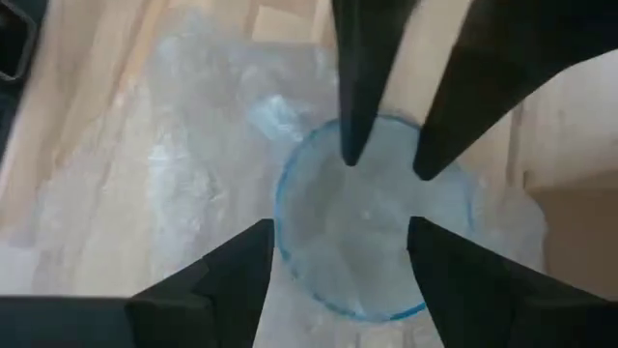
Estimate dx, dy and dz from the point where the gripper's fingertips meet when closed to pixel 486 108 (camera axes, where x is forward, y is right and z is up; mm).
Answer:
(3, 54, 43)

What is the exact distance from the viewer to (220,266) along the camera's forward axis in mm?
69

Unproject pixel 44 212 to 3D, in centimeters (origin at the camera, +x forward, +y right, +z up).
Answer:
(20.3, -17.3, -2.4)

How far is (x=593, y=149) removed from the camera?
0.273 metres

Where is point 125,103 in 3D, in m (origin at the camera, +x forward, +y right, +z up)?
(0.219, -0.130, 0.050)

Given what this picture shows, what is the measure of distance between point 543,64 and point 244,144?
0.178m

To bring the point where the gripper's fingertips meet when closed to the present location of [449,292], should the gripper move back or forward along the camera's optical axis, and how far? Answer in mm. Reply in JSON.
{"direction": "back", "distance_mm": 30}

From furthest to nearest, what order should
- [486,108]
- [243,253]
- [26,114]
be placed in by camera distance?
[26,114]
[486,108]
[243,253]

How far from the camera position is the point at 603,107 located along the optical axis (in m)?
0.281

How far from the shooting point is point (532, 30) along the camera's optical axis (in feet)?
0.321

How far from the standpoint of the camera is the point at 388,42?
98 mm

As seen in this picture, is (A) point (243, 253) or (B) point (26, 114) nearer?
(A) point (243, 253)

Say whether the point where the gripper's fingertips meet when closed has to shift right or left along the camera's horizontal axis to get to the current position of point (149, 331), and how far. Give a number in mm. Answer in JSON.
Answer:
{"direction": "left", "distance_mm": 30}

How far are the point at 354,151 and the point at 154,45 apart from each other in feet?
0.614

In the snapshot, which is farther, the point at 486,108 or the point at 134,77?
the point at 134,77

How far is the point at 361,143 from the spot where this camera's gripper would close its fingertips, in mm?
35

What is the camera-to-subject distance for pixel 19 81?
0.205m

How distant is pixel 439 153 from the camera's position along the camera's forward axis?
126 millimetres

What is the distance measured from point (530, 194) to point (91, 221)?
0.335m

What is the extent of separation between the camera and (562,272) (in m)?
0.252

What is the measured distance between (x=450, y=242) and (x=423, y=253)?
0.011 meters

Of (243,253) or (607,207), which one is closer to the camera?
(243,253)

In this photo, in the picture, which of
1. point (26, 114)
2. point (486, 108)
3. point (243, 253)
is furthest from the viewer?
point (26, 114)

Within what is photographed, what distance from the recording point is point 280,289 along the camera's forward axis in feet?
0.720

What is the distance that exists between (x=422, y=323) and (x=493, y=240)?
8.8cm

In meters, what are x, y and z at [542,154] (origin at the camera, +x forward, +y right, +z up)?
(0.265, 0.200, 0.018)

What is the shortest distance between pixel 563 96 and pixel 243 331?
33.3cm
